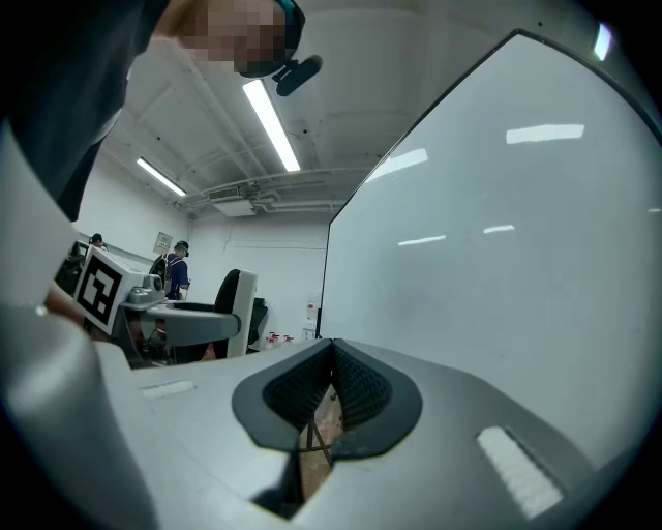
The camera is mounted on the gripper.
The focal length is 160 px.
Query: What distance is there between the eraser at [240, 307] and the point at [333, 116]?
A) 1.28 metres
B) 2.68 metres
C) 0.61 metres
D) 5.62 metres
Result: B) 2.68 metres
Query: Tell me: the point at [426, 348] or the point at [241, 163], which is nearer the camera?
A) the point at [426, 348]
B) the point at [241, 163]
Result: A) the point at [426, 348]
Query: please estimate depth for the point at [270, 156]
A) 3.68 metres
B) 2.40 metres
Result: B) 2.40 metres
Query: From where this photo was taken, how far away is the point at [333, 116]?
A) 3.14 metres
B) 1.00 metres
C) 1.77 metres
D) 0.56 metres
Result: C) 1.77 metres
